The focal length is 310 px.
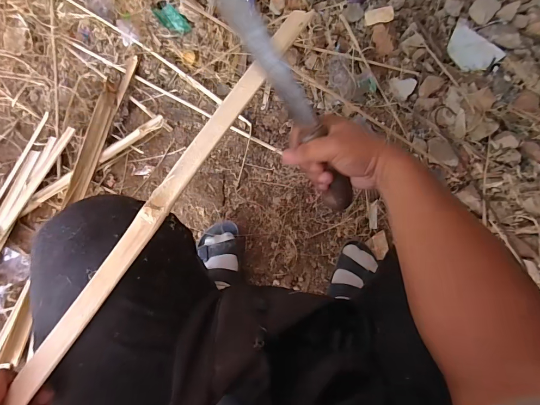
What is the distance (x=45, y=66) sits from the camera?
0.914 metres

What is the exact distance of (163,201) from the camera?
328 mm

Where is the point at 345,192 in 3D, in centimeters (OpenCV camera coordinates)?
(9.6, -1.2, 38.7)

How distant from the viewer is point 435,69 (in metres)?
0.880

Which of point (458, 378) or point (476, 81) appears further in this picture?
point (476, 81)

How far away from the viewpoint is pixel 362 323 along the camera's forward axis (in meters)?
0.363

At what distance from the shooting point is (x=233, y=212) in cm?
80.4

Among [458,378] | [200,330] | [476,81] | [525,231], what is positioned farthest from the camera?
[476,81]

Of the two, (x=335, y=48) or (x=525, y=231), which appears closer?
(x=525, y=231)

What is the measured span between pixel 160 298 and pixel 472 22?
3.842 ft

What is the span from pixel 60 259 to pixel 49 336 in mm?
74

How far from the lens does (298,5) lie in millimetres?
877

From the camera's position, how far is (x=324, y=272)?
2.484ft

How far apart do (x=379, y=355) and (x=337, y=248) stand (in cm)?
42.9

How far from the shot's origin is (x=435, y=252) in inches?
11.32

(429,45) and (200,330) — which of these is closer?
(200,330)

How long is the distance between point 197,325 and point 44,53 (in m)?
0.981

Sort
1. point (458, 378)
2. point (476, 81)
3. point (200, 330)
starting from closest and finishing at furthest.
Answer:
point (458, 378), point (200, 330), point (476, 81)

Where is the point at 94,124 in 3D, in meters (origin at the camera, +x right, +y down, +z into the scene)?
(-0.442, -0.199, 0.808)

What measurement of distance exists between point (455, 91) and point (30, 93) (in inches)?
46.88

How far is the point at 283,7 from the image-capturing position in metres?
0.862

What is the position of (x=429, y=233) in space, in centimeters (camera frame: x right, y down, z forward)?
(15.5, 3.0, 29.3)

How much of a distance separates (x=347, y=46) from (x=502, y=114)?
18.49 inches
